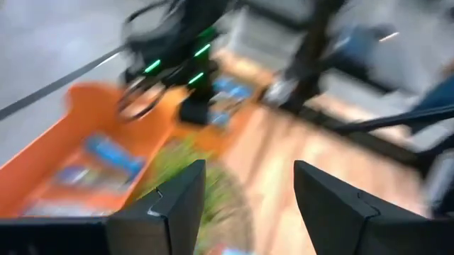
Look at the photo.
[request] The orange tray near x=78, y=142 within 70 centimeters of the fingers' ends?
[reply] yes
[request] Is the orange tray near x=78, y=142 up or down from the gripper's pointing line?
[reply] down
